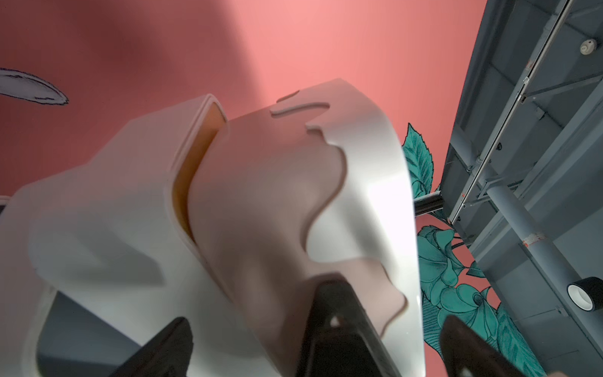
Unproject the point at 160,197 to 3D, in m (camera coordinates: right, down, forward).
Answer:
(-0.055, 0.003, 0.103)

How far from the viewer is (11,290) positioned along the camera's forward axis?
0.367ft

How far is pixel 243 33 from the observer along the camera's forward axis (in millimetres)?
368

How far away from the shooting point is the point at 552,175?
1.995 meters

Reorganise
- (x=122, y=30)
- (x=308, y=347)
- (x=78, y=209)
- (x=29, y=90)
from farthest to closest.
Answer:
1. (x=29, y=90)
2. (x=122, y=30)
3. (x=78, y=209)
4. (x=308, y=347)

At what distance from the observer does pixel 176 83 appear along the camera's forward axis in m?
0.396

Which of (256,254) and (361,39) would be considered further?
(361,39)

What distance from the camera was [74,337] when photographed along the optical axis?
12.1 cm

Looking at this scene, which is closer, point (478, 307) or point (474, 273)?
point (478, 307)

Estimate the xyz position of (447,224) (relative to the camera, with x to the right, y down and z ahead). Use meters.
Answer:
(0.436, 0.099, 0.739)

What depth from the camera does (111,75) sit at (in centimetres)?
36.9

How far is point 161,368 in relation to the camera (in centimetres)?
8.1

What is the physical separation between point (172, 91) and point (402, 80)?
1.329ft

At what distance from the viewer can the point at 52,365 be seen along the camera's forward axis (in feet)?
0.361

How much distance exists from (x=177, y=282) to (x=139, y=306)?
0.083 feet

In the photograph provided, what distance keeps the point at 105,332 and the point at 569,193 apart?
3242mm

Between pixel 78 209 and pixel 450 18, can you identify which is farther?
pixel 450 18

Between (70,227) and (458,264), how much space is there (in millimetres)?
787

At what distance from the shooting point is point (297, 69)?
0.422 metres

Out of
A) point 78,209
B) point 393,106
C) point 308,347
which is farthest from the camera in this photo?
point 393,106

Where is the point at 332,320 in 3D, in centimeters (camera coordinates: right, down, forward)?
(1.0, 4.0, 8.2)

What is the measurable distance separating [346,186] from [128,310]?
119 millimetres

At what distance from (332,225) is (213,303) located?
7.6cm
